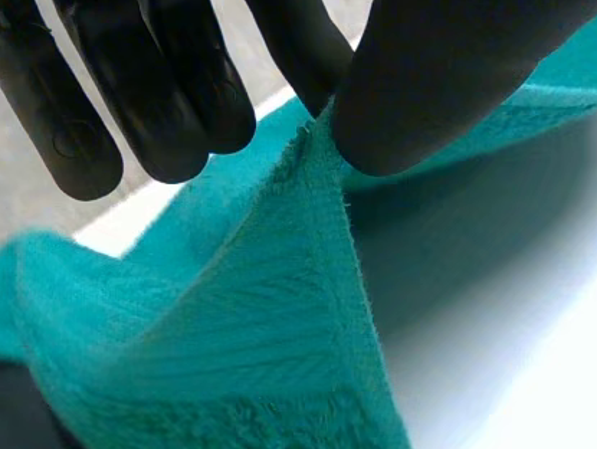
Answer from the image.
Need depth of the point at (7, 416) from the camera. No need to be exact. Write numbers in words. Nine inches.
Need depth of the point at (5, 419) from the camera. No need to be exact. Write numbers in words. Nine inches.
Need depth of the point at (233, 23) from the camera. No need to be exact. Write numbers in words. Thirty inches.
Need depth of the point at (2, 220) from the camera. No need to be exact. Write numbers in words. Twenty-three inches.
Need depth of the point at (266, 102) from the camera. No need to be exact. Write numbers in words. Thirty-one inches.
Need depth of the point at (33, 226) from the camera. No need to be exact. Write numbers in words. Twenty-four inches.
